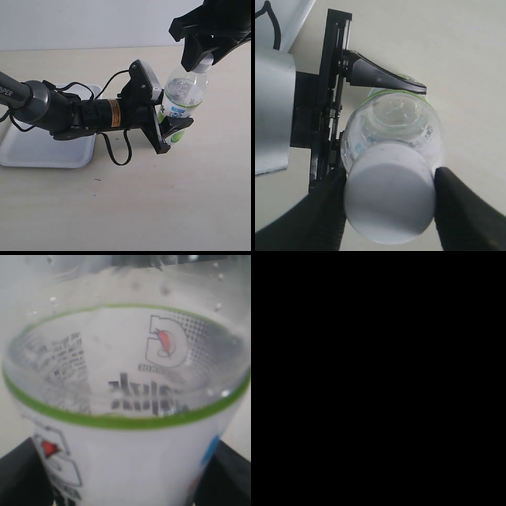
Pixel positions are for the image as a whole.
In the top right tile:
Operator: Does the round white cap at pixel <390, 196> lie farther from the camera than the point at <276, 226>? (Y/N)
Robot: Y.
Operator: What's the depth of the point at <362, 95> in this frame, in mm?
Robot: 341 millimetres.
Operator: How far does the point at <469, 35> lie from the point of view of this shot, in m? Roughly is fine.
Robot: 0.32 metres.
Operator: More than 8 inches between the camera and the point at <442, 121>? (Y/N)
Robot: Y.
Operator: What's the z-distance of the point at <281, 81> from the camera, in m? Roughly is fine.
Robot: 0.14 metres.
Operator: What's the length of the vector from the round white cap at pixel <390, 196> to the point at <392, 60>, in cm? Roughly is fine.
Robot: 26 centimetres.
